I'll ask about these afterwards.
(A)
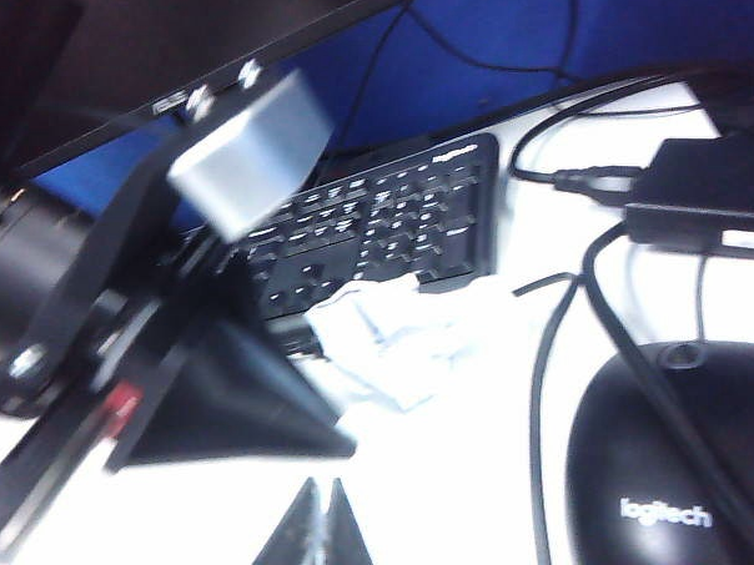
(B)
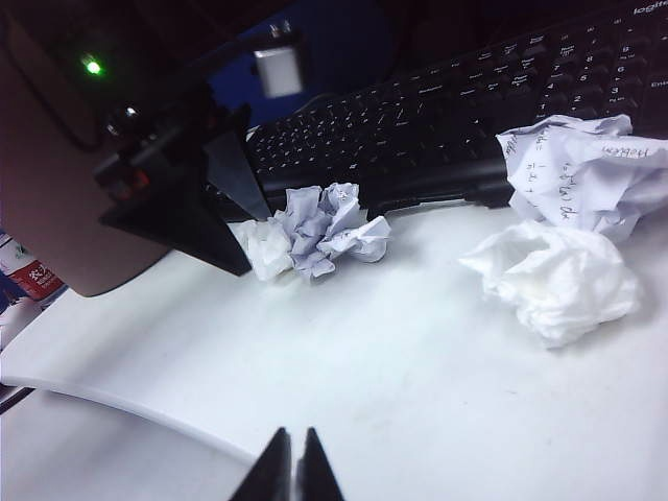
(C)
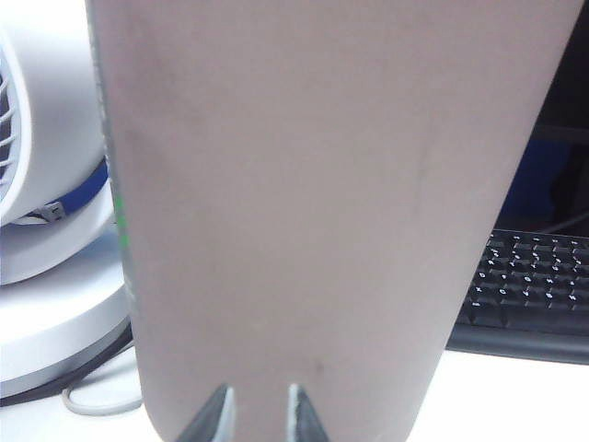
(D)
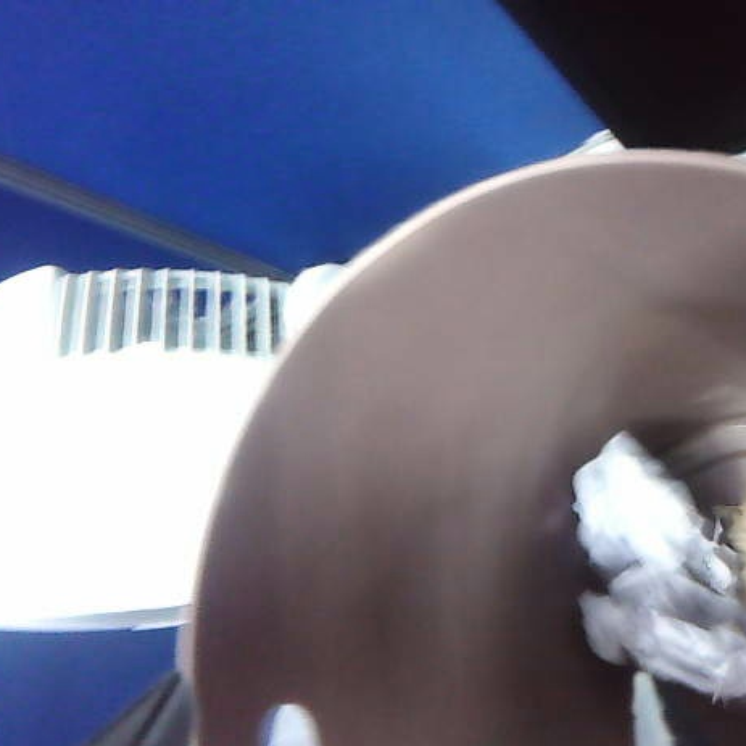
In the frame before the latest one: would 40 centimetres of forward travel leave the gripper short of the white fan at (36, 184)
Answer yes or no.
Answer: No.
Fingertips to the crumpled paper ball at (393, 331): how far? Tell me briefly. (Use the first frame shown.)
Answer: Approximately 14.2 centimetres.
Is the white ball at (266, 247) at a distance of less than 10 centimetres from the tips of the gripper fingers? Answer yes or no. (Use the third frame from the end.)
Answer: No.
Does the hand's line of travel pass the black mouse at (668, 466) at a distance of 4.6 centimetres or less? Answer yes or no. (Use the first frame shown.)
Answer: No.
